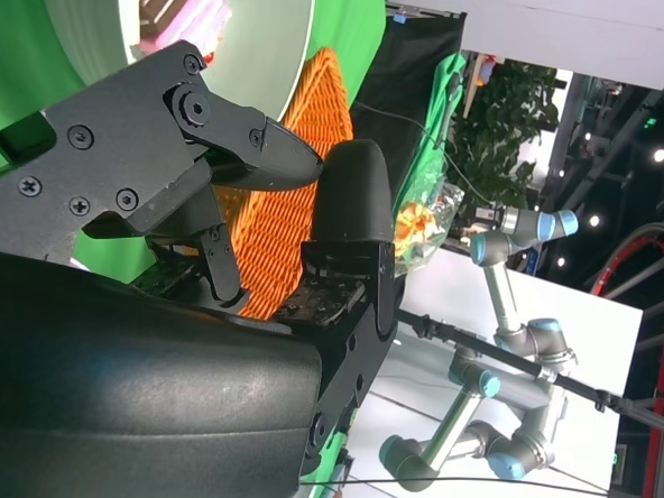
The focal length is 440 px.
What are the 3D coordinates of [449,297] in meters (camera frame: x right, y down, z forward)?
(0.540, 0.225, 2.010)

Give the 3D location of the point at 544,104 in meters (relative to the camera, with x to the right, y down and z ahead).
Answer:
(2.135, -1.450, 4.331)

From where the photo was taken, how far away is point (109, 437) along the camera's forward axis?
0.216 ft

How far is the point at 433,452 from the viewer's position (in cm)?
135.8

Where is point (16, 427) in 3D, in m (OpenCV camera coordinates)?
(-0.043, 0.025, 0.059)

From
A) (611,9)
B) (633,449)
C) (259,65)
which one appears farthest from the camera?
(633,449)

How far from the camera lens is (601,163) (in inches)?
245.89

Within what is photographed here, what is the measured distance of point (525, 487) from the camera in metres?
1.716

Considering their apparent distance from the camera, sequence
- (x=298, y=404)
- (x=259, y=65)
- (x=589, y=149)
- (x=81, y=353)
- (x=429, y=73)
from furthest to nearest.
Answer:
(x=589, y=149) > (x=429, y=73) > (x=259, y=65) > (x=298, y=404) > (x=81, y=353)

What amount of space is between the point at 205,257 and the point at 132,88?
0.082 m

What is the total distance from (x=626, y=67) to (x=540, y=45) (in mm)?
458

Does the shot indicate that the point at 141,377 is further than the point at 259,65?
No

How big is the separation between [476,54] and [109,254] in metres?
2.921

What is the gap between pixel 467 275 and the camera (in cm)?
206.2

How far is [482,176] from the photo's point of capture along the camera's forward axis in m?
4.258

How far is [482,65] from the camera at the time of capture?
2.925 metres

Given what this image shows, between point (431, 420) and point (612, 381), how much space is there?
802mm

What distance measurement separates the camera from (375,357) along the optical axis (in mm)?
144

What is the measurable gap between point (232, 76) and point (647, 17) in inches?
96.12

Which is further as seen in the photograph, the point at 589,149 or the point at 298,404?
the point at 589,149

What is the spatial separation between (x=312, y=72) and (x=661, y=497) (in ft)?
14.921

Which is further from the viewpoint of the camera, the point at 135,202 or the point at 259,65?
the point at 259,65

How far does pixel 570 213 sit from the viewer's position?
1.278 meters
